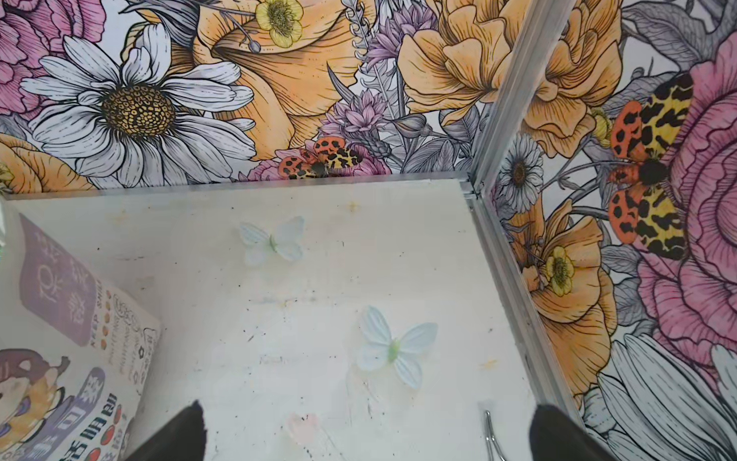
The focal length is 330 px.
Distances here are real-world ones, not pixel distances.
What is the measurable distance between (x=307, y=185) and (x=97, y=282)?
1.193ft

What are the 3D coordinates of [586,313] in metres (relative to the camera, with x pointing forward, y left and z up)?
(0.424, -0.277, -0.099)

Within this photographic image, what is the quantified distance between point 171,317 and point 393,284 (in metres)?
0.304

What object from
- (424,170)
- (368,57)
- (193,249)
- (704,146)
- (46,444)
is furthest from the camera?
(424,170)

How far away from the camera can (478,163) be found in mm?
635

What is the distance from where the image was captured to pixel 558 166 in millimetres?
460

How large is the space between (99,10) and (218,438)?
1.590 ft

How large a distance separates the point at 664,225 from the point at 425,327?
0.276 m

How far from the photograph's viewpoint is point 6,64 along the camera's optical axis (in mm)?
426

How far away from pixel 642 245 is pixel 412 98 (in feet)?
1.158

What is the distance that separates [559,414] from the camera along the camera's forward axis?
8.4 centimetres

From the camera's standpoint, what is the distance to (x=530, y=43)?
46.6 centimetres

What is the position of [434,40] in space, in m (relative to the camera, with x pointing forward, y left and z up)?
(0.468, -0.091, 0.248)

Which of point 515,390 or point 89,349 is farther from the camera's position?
point 515,390

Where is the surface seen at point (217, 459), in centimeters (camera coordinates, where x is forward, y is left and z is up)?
(35.5, 16.3, -23.0)

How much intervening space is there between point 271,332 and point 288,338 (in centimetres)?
2.4

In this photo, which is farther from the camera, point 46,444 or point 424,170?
point 424,170

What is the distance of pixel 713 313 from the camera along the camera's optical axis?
281 millimetres

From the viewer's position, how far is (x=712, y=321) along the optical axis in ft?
0.922

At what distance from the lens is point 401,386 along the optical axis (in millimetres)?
406

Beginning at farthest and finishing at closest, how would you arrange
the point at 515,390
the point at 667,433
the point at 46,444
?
the point at 515,390
the point at 667,433
the point at 46,444

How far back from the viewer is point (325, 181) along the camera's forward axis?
621 mm

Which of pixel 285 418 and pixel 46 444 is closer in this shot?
pixel 46 444
